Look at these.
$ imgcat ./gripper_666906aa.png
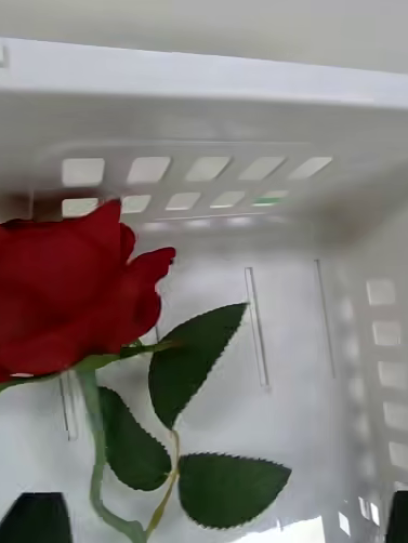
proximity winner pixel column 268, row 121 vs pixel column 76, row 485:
Pixel column 268, row 121
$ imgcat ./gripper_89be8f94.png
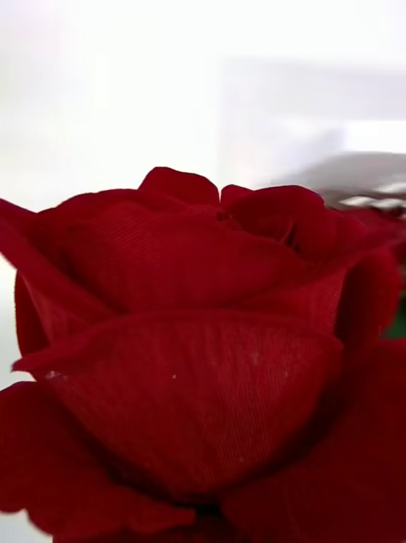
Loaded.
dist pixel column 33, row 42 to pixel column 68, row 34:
0.025 m
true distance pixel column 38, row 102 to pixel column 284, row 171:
0.196 m
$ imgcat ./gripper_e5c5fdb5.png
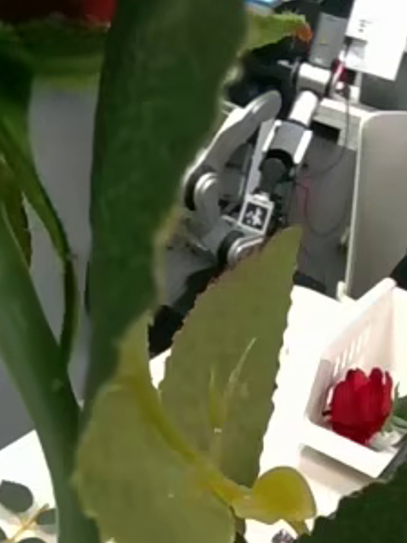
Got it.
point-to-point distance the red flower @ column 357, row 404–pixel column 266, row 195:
1.414 m
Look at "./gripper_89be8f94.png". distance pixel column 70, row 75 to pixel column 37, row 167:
0.072 m
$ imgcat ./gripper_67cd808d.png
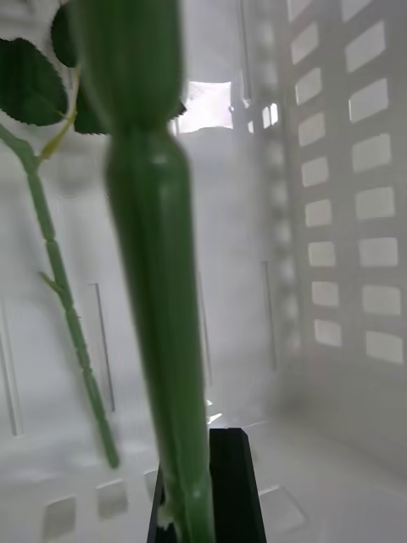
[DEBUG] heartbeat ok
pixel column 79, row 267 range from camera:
0.181 m
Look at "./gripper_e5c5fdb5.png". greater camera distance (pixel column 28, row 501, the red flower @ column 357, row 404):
The red flower @ column 357, row 404
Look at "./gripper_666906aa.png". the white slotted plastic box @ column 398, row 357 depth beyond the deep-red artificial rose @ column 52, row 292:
0.098 m
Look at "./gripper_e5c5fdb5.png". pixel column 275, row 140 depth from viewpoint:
2.093 m
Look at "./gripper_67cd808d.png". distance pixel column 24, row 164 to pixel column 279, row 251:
0.157 m
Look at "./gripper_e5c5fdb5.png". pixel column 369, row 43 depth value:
2.705 m
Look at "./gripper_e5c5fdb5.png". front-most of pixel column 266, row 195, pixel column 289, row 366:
Pixel column 289, row 366
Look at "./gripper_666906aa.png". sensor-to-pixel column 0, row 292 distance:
0.148 m
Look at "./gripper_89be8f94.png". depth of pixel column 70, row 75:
0.245 m
